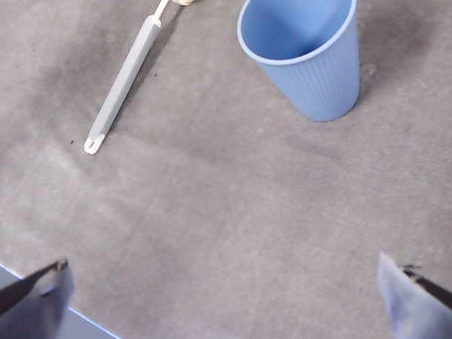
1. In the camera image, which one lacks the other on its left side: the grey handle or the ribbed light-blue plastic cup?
the grey handle
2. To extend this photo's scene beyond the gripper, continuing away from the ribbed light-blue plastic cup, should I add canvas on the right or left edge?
left
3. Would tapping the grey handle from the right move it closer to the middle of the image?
no
